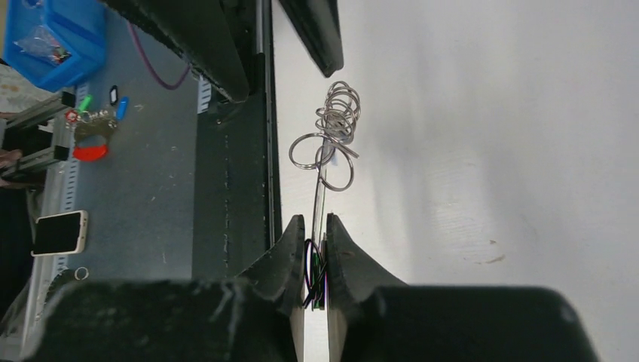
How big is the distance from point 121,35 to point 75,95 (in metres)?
0.175

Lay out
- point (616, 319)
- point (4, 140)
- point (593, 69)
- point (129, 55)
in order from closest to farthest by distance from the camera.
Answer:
point (616, 319), point (593, 69), point (129, 55), point (4, 140)

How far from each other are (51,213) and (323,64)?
783mm

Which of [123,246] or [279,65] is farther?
[123,246]

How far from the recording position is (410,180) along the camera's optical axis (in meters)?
0.351

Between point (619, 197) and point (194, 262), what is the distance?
1.599 ft

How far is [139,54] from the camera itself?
2.069 feet

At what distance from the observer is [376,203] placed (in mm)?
363

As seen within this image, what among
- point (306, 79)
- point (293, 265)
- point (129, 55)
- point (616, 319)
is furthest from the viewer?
point (129, 55)

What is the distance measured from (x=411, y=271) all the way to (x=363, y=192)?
99mm

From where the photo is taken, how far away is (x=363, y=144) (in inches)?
15.09

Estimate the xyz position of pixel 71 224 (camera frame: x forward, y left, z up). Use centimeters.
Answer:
(60.9, 47.0, -7.7)

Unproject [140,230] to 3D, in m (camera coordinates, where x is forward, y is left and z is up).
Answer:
(0.535, 0.297, -0.077)

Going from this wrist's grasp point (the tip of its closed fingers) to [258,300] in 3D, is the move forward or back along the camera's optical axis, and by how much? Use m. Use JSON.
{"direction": "back", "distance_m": 0.109}

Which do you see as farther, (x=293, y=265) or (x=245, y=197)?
(x=245, y=197)

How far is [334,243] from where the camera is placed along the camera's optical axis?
0.352ft

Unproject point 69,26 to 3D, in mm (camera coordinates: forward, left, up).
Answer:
(628, 488, 306)

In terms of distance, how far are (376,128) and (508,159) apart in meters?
0.140

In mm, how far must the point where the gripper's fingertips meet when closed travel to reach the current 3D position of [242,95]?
77

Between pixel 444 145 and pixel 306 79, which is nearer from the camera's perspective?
pixel 444 145

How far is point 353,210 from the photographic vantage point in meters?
0.374

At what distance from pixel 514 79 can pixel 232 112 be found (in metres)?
0.365

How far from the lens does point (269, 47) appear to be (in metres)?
0.480

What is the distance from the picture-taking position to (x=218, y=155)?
48.4 cm

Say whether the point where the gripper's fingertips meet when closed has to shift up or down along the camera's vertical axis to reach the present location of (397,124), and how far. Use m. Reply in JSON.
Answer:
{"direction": "up", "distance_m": 0.085}

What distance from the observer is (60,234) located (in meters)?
0.619

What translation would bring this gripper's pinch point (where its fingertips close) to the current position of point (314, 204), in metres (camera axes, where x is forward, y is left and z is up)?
(0.216, 0.005, -0.005)
